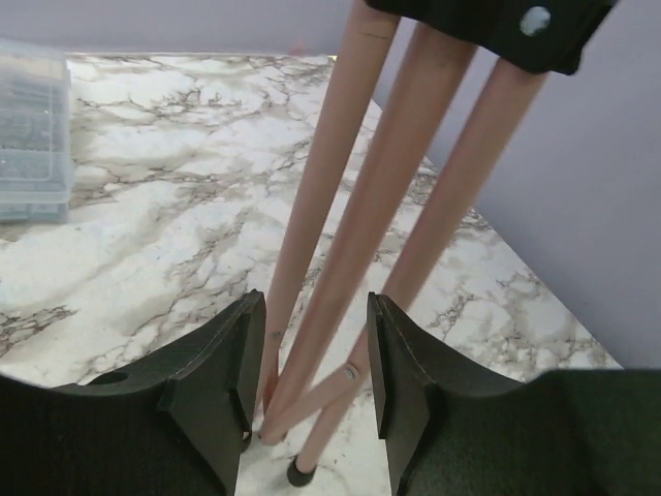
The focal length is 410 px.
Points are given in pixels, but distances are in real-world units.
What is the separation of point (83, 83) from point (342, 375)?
468mm

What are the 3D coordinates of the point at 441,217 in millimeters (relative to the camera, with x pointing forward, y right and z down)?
(144, 38, -13)

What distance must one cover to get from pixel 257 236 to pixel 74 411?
0.395 metres

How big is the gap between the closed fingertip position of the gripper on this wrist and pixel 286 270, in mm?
41

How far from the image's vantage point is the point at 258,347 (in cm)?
14.0

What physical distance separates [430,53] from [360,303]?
0.340 meters

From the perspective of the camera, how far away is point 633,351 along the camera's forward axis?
1.883 ft

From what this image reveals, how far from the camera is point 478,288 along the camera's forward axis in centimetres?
53.6

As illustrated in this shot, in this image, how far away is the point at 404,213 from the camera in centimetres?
56.6

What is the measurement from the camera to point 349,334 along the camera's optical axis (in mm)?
408

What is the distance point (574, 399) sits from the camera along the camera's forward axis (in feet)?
0.106

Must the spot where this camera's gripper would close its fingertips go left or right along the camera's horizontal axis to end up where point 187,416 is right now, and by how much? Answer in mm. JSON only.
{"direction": "left", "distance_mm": 20}

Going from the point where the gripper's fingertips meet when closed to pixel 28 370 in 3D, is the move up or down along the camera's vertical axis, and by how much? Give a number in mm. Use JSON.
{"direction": "down", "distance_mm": 63}

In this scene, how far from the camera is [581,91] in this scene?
1.729 ft

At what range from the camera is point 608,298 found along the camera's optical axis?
0.575 metres

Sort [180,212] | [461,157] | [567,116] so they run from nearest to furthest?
[461,157], [180,212], [567,116]

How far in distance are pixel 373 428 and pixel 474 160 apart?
294 mm

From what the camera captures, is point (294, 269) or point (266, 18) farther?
point (266, 18)

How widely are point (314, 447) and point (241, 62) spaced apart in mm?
573

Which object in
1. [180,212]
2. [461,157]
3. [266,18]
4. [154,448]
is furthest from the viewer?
[266,18]

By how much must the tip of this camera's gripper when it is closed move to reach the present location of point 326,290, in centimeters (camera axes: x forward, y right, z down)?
(3.3, 0.4, -0.2)

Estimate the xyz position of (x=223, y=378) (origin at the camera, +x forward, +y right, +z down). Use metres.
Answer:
(0.097, -0.026, 0.030)

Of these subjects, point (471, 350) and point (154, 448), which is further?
point (471, 350)

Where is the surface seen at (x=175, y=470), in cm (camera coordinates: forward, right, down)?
(6.9, -2.7, 3.7)

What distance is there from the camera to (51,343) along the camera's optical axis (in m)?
0.295

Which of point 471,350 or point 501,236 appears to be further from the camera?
point 501,236

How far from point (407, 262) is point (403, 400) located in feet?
0.258
